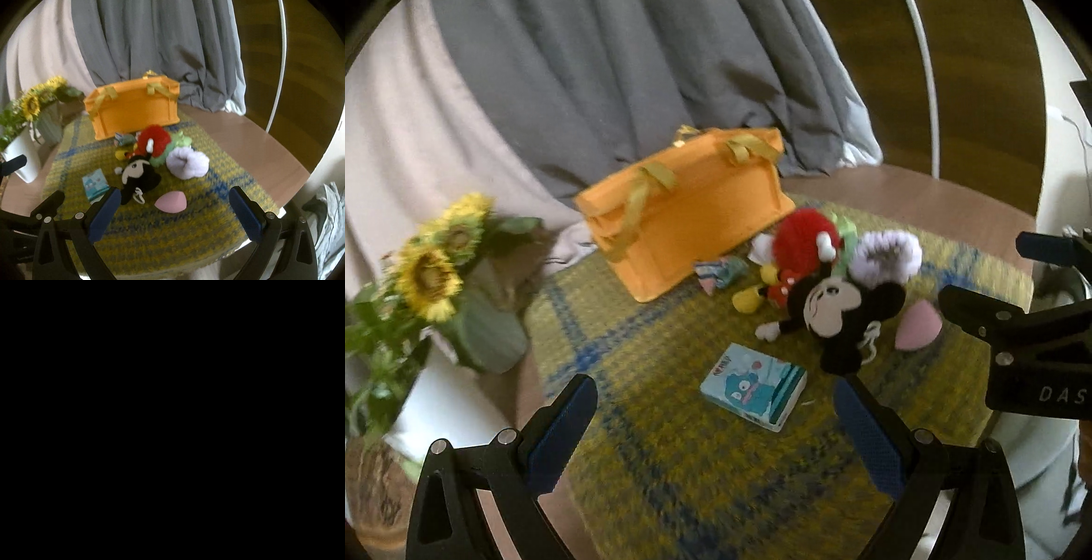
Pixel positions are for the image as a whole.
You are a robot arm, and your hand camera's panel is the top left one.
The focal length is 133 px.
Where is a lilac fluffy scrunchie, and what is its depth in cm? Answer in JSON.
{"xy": [187, 164], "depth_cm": 23.8}
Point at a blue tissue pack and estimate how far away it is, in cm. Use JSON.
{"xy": [96, 184], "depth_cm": 22.1}
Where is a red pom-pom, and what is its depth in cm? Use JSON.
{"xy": [154, 138], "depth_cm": 27.2}
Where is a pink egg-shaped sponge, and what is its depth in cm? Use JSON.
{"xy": [171, 202], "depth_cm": 20.2}
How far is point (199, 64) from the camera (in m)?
0.479
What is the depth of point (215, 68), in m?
0.427
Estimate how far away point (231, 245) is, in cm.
15.6
